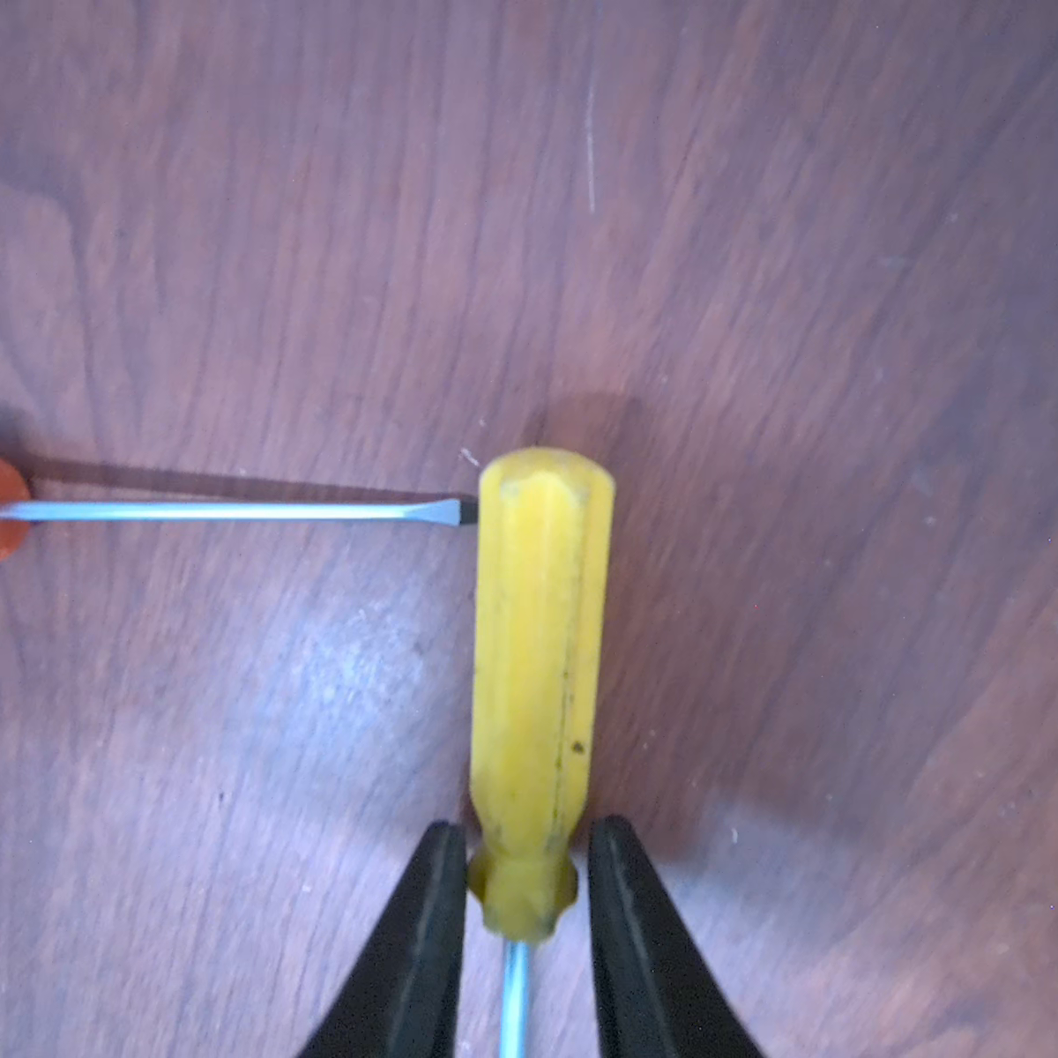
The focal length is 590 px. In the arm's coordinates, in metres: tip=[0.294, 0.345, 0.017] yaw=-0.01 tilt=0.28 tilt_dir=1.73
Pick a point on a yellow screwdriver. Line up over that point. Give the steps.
Yellow screwdriver: at (546, 494)
Spot straight below the gripper: (535, 857)
Gap right in the picture ≈ 0.002 m
Gap up in the picture ≈ 0.056 m
Picture right, in the arm's axes = (cos(yaw), sin(yaw)) = (cos(-0.01), sin(-0.01)) = (1.000, -0.010)
Picture up, in the arm's axes = (-sin(yaw), cos(yaw)) = (0.010, 1.000)
Move = gap right × picture right + gap up × picture up = 0.002 × (1.000, -0.010) + 0.056 × (0.010, 1.000) = (0.003, 0.056) m
New position = tip + move = (0.294, 0.345) + (0.003, 0.056) = (0.297, 0.401) m
Length of the move = √(0.003² + 0.056²) = 0.056 m
Lined up already (within 0.02 m)? 0.056 ≥ 0.02, so no
